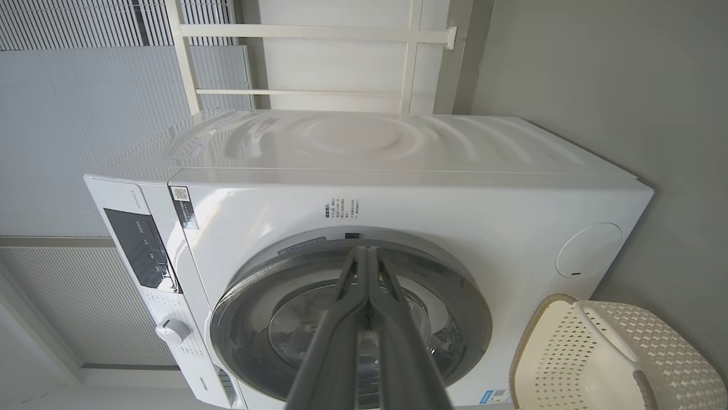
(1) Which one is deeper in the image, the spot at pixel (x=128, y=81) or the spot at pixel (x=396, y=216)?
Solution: spot at pixel (x=128, y=81)
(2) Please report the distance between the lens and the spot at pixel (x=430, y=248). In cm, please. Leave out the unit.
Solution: 38.5
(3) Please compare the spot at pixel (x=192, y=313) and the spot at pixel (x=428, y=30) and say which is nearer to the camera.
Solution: spot at pixel (x=192, y=313)
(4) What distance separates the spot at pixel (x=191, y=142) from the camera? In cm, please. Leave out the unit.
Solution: 46.1
